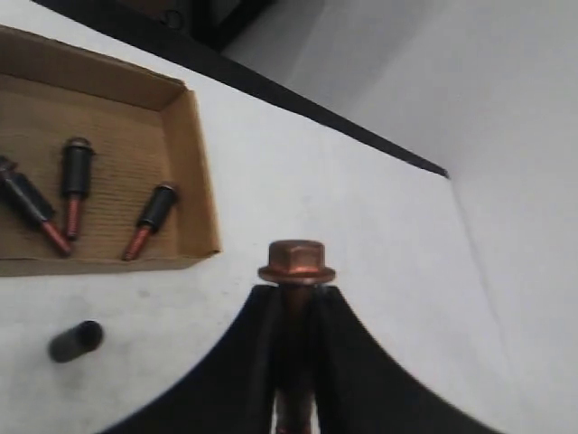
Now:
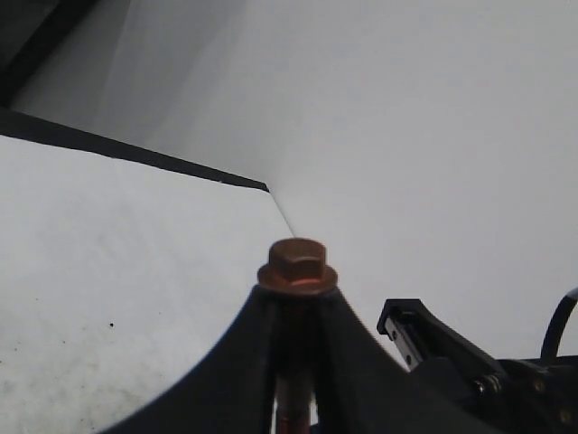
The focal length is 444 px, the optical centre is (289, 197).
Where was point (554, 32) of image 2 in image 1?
out of view
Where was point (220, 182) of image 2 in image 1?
[407, 162]
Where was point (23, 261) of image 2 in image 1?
[247, 208]
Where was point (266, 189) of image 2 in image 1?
[446, 175]
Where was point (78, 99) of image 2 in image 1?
[275, 59]
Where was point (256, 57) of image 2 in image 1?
[468, 35]
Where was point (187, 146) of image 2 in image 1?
[371, 118]
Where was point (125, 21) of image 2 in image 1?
out of view
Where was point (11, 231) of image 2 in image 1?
[241, 178]
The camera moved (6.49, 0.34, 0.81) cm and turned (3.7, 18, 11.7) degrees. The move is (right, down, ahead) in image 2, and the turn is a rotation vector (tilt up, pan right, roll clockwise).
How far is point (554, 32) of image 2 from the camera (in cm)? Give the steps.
In image 1: out of view, so can't triangulate
Depth: about 65.6 cm
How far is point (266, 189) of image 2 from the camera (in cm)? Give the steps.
In image 1: (446, 175)
Lens distortion: small
With the camera's turn undone = (446, 175) rotated by (-3.7, -18, -11.7) degrees = (297, 188)
Disparity in x = 297 - 266 = 31 px
Pixels from centre = 297 - 289 = 8 px
Depth = (focal length * move right - pixels from centre * move ahead) / disparity = (444 * 6.49 - 8 * 0.81) / 31 = (2881.56 - 6.48) / 31 = 2875.08 / 31 = 92.7 cm
